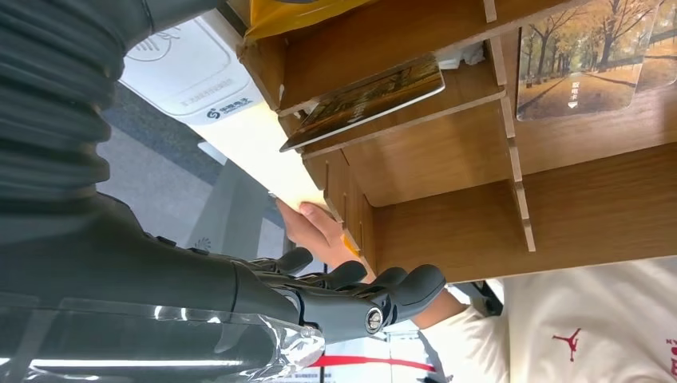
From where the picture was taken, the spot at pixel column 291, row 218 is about 46 cm away.
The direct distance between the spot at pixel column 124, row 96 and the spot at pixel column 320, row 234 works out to 122 cm.
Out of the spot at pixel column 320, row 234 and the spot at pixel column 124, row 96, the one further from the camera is the spot at pixel column 124, row 96.
